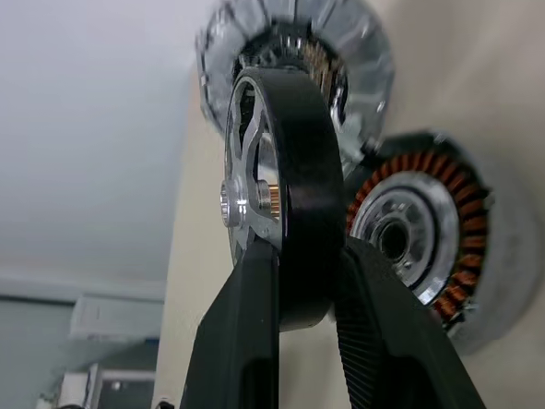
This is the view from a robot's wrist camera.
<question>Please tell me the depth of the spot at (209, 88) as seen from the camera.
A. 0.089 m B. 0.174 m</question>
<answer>B</answer>
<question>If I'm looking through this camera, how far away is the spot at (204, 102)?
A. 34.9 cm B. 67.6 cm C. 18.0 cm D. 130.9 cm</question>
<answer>C</answer>
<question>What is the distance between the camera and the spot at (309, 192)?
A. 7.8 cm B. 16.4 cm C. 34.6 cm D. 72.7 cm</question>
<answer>A</answer>
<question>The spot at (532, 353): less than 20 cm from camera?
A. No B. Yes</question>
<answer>B</answer>
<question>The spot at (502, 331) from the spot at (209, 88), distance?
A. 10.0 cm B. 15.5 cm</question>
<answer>B</answer>
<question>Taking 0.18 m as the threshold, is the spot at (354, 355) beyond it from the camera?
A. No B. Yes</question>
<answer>A</answer>
